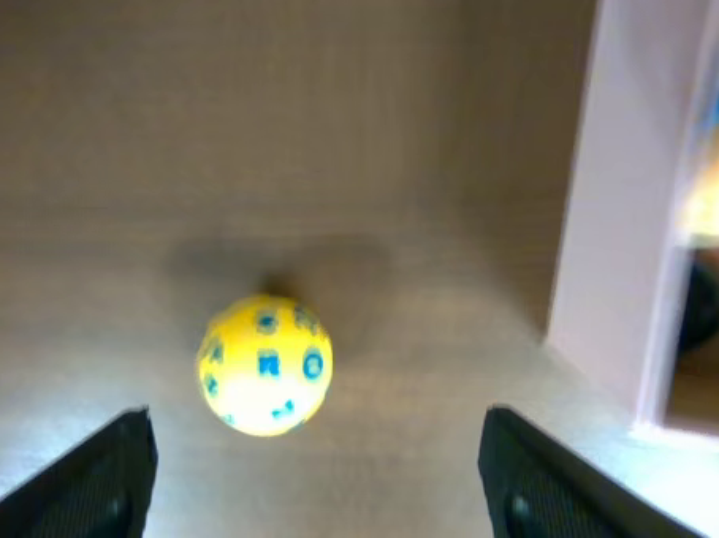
1. Can I get the width of the yellow lettered ball near 265,356? A rough figure will do. Say it as you would aloud.
six centimetres
2. distance from camera to the yellow lettered ball near 265,356? A rough figure will do. Say it as you would aloud.
twenty-three centimetres
